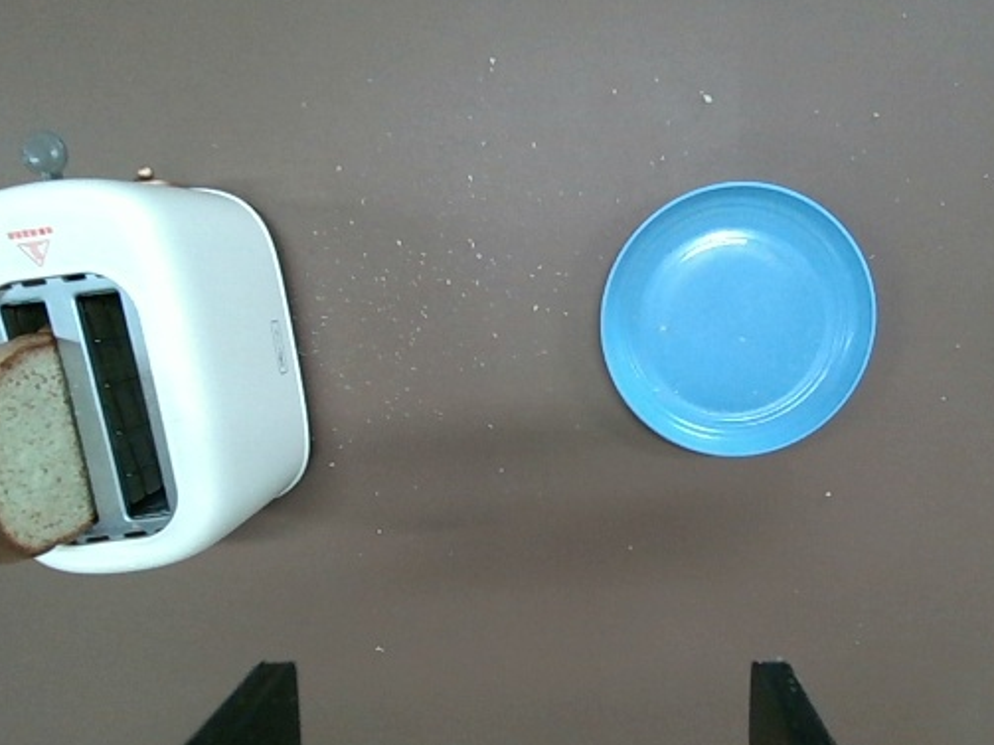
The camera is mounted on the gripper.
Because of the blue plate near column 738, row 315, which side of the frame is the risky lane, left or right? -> right
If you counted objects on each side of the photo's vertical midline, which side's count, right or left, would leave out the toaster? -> right
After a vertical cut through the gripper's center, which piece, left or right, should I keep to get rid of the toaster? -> right
